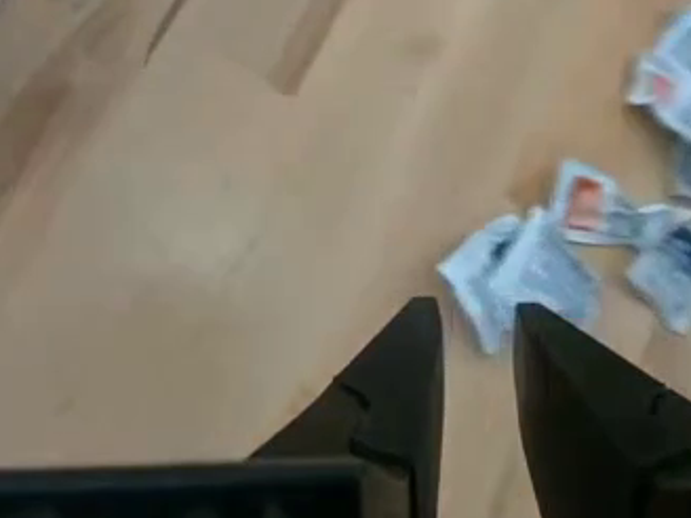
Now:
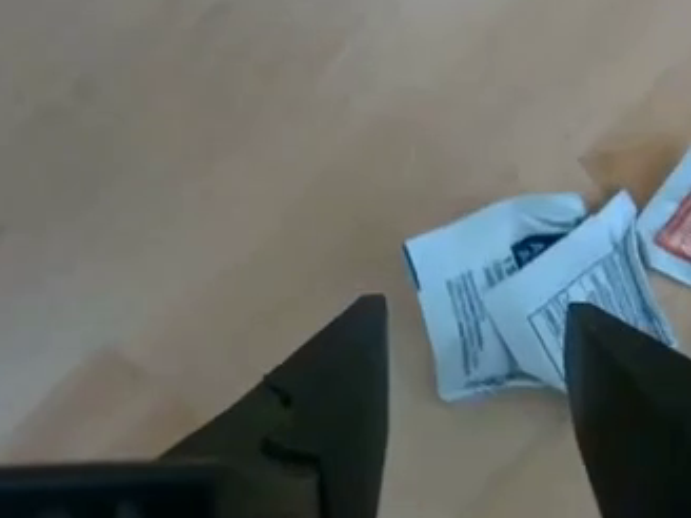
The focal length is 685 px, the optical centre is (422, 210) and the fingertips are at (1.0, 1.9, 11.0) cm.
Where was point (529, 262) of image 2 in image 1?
[504, 259]
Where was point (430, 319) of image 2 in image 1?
[465, 303]
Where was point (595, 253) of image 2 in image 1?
[534, 243]
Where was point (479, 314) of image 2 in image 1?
[490, 295]
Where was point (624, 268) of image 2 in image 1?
[553, 245]
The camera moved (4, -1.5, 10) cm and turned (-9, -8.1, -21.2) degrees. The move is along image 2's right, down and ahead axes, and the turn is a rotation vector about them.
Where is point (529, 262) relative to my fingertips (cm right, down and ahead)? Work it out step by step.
Same point in image 1: (504, 259)
Lens distortion: small
With the camera's turn undone = (504, 259) rotated by (9, 8.1, 21.2) degrees = (598, 198)
Disparity in x = 598 - 529 = 69 px
Pixels from centre = 598 - 422 = 176 px
Depth = (focal length × move right - pixels from centre × move ahead) / disparity = (685 × 4 - 176 × 10) / 69 = (2740 - 1760) / 69 = 980 / 69 = 14.2 cm
Right of the camera = (x - centre x) × depth / focal length = (529 - 422) × 14.2 / 685 = 2.2 cm
Down from the camera = (y - centre y) × depth / focal length = (262 - 210) × 14.2 / 685 = 1.1 cm
Offset = (right, down, depth) - fingertips = (2.2, 1.1, 14.2) - (1.0, 1.9, 11.0) = (1.2, -0.8, 3.2) cm
Would closing now pinch that exact spot? no
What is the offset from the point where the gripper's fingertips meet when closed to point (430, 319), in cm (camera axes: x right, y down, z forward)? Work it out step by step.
Same point in image 1: (465, 303)
Lens distortion: small
With the camera's turn undone = (465, 303) rotated by (9, 8.1, 21.2) degrees = (543, 225)
Disparity in x = 543 - 430 = 113 px
Pixels from centre = 543 - 422 = 121 px
Depth = (focal length × move right - pixels from centre × move ahead) / disparity = (685 × 4 - 121 × 10) / 113 = (2740 - 1210) / 113 = 1530 / 113 = 13.5 cm
Right of the camera = (x - centre x) × depth / focal length = (430 - 422) × 13.5 / 685 = 0.2 cm
Down from the camera = (y - centre y) × depth / focal length = (319 - 210) × 13.5 / 685 = 2.1 cm
Offset = (right, down, depth) - fingertips = (0.2, 2.1, 13.5) - (1.0, 1.9, 11.0) = (-0.8, 0.2, 2.5) cm
Would closing now pinch that exact spot? no
